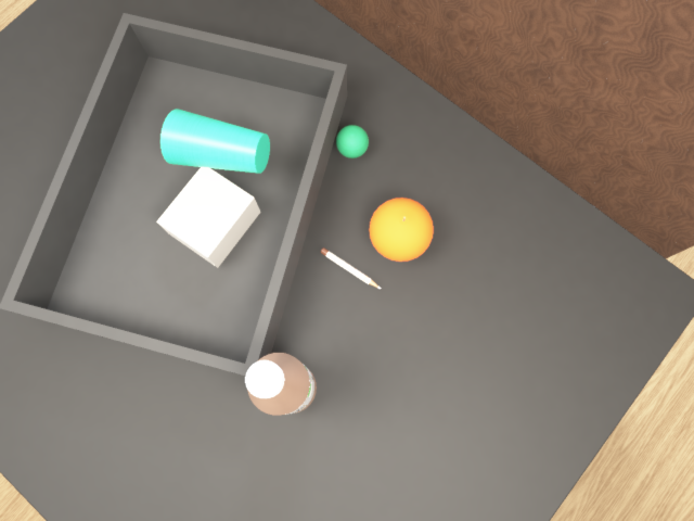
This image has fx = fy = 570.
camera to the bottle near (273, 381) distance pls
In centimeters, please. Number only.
46.3
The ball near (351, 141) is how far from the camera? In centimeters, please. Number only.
72.4
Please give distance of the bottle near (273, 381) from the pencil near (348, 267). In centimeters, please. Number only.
27.6
